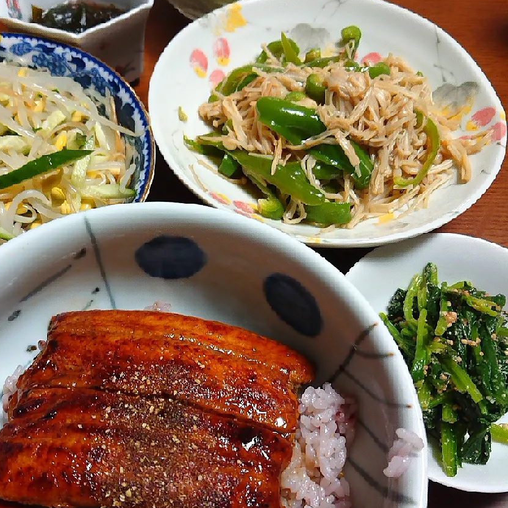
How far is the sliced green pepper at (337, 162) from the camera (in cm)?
33.6
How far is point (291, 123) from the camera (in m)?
0.339
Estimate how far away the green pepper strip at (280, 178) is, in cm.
32.7
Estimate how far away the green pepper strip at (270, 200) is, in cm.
32.5
